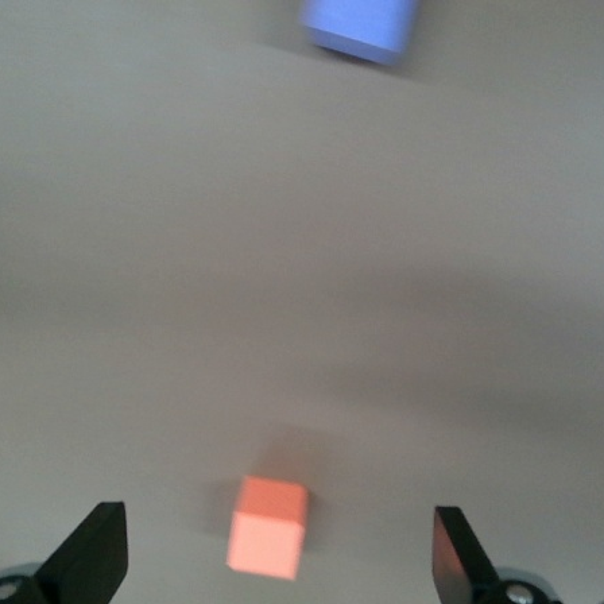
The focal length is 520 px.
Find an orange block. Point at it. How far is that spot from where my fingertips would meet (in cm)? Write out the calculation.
Where the fingertips would meet: at (284, 515), depth ≈ 16.4 cm
Orange block: at (268, 525), depth ≈ 47.6 cm
Forward = object depth − fingertip depth = 47.6 − 16.4 = 31.2 cm
Right of the fingertips ≈ -3.5 cm
Down from the fingertips ≈ 12.3 cm
Distance = √(forward² + right² + down²) = √(31.2² + (-3.5)² + 12.3²) = 33.7 cm
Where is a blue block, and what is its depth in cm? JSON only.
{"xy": [371, 30], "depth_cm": 34.3}
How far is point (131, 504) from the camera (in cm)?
53.8
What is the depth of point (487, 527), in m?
0.540
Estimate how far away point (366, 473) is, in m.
0.521
